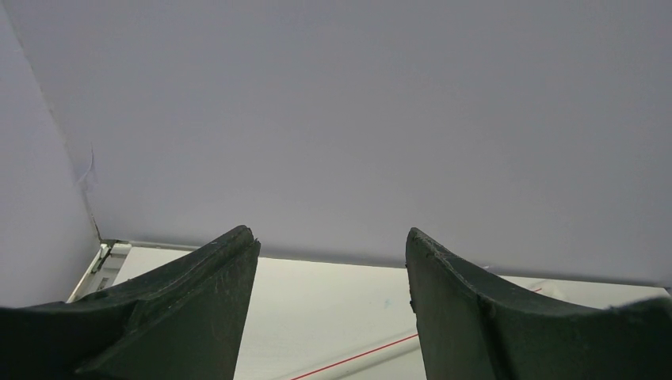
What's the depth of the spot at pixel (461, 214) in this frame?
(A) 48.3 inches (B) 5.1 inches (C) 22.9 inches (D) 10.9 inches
C

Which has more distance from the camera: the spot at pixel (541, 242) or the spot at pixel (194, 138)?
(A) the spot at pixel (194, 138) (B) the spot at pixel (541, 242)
B

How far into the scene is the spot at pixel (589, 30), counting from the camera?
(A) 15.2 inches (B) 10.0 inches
A

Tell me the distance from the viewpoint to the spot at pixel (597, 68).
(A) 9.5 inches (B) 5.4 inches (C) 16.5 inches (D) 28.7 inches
C

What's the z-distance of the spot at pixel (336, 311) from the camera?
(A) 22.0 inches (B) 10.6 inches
A

